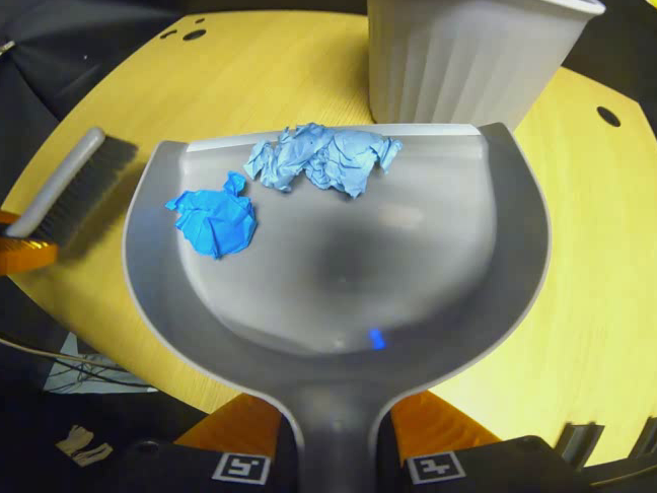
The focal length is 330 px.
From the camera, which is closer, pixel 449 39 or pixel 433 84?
pixel 449 39

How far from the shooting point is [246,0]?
485mm

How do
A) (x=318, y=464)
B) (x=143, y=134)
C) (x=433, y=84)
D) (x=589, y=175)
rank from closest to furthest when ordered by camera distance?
(x=318, y=464)
(x=433, y=84)
(x=589, y=175)
(x=143, y=134)

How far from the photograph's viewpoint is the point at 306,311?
0.166 metres

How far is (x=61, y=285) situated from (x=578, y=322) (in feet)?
1.992

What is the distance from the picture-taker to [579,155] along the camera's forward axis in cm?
32.2

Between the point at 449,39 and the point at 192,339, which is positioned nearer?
the point at 192,339

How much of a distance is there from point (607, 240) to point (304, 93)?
446mm

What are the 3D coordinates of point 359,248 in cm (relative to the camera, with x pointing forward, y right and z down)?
(17.5, 1.7, 0.1)

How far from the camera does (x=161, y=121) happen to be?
15.98 inches

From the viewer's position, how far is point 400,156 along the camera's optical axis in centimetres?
18.1

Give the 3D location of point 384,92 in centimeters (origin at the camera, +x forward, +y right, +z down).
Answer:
(26.9, 5.2, -16.2)

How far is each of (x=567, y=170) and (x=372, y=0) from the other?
1.039 ft

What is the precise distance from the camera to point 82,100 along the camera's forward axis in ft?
1.538

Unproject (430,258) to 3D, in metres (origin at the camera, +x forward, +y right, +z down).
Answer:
(0.168, 0.055, 0.007)

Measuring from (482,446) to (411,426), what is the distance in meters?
0.029

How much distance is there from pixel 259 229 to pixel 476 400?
9.60 inches

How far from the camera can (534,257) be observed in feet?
0.434

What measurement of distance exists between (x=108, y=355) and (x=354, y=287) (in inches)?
11.95

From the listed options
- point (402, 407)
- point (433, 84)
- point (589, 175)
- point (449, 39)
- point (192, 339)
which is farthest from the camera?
point (589, 175)

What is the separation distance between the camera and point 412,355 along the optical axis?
140mm

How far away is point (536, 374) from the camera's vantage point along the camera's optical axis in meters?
0.237

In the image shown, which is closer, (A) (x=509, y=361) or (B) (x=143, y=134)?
(A) (x=509, y=361)
